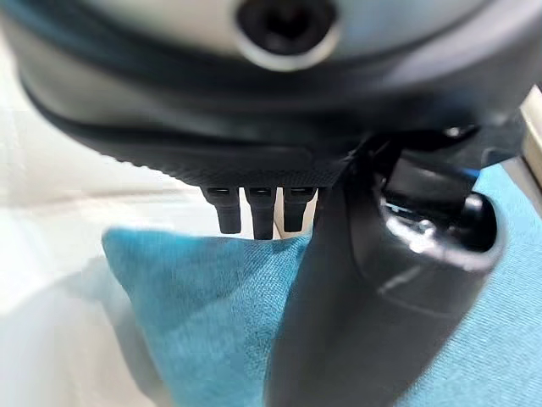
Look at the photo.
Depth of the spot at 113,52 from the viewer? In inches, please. It's about 1.9 inches away.
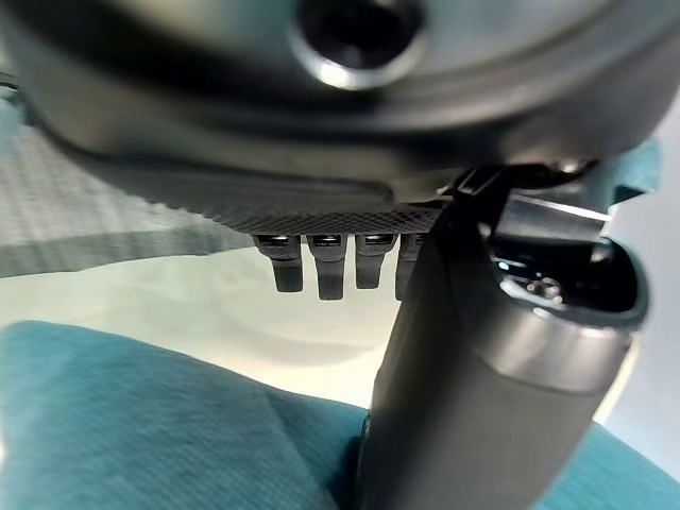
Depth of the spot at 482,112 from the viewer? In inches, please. It's about 1.7 inches away.
